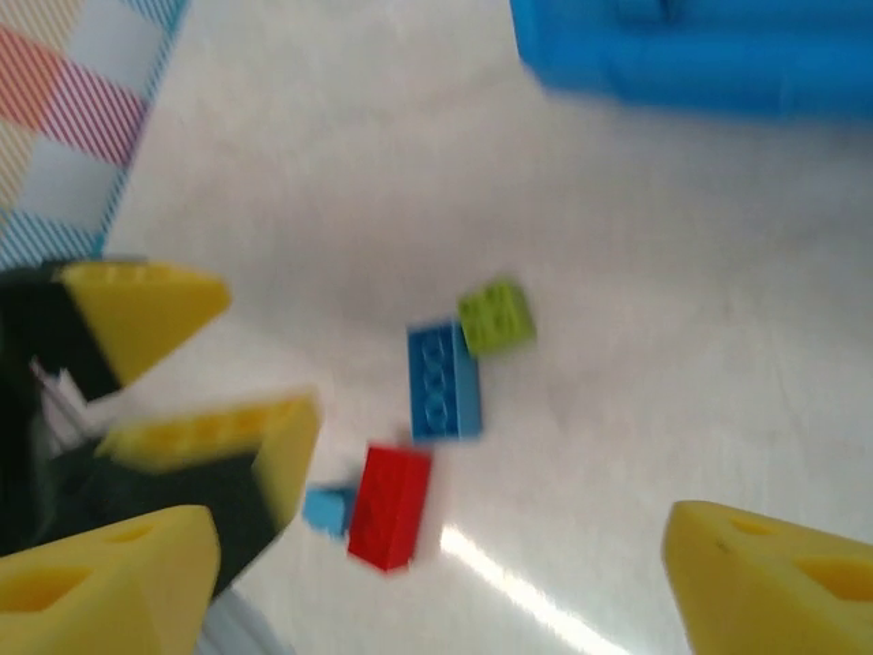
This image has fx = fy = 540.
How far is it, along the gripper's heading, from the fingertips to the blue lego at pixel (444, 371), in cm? Still 17.7 cm.
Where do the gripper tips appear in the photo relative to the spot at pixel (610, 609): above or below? The gripper tips appear above the spot at pixel (610, 609) in the photo.
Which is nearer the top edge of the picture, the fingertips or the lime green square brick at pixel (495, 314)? The lime green square brick at pixel (495, 314) is nearer the top of the picture than the fingertips.
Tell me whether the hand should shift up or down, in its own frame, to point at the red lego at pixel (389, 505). To aim directly at the red lego at pixel (389, 505), the end effector must shift, in its own frame, down.
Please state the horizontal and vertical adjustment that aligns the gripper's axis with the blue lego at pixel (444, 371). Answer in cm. Aligning the claw with the blue lego at pixel (444, 371) in the tool frame takes 0.5 cm right and 7.3 cm down.
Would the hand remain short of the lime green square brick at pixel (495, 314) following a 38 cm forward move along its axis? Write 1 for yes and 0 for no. 0
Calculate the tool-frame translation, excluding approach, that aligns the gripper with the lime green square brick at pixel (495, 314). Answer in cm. Move the gripper 3.1 cm right and 4.2 cm down.
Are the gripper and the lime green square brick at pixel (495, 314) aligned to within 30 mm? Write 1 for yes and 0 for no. 0
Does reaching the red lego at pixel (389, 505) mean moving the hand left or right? Left for the red lego at pixel (389, 505).
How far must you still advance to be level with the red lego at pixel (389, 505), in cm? The red lego at pixel (389, 505): 14.9 cm.
